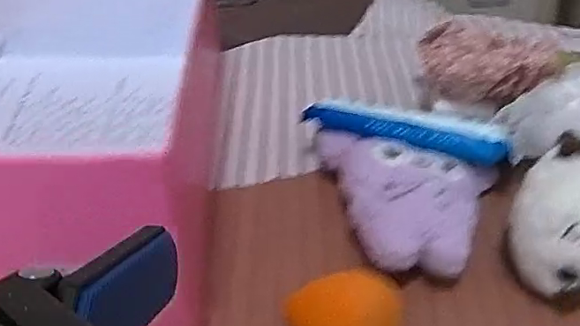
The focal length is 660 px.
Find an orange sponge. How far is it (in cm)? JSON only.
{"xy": [348, 316], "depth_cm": 25.7}
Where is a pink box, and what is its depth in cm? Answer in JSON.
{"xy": [24, 109], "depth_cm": 41.7}
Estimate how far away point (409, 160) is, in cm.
34.3
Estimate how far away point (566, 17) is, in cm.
138.9
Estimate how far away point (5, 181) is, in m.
0.206
